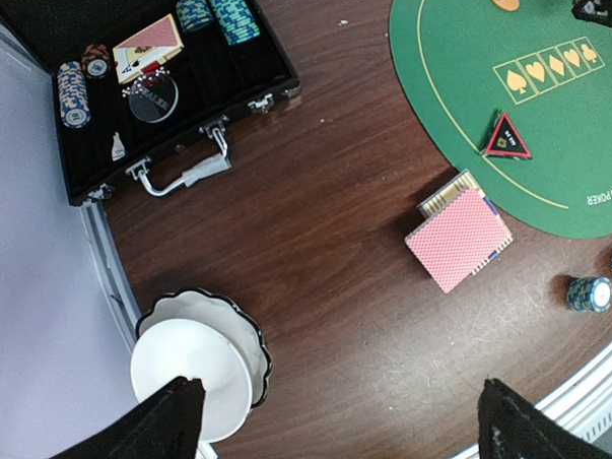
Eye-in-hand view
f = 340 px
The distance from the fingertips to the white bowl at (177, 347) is 0.224 meters.
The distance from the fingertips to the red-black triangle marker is 0.350 meters.
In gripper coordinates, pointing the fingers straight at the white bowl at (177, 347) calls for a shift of 0.138 meters left and 0.118 meters down.
